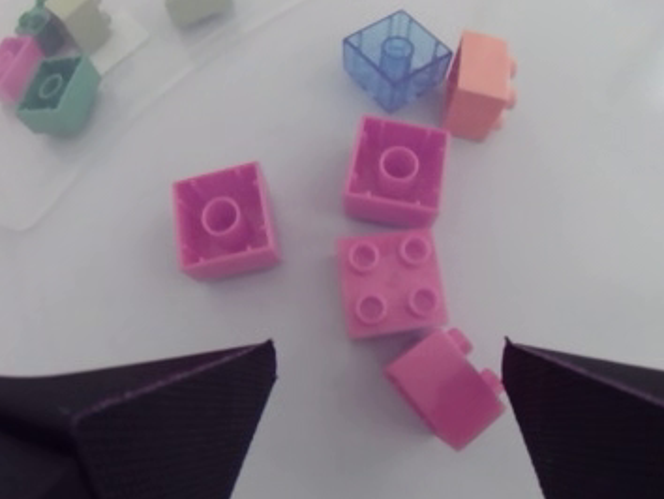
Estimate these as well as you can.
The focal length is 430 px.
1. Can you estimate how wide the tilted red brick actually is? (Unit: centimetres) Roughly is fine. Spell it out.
two centimetres
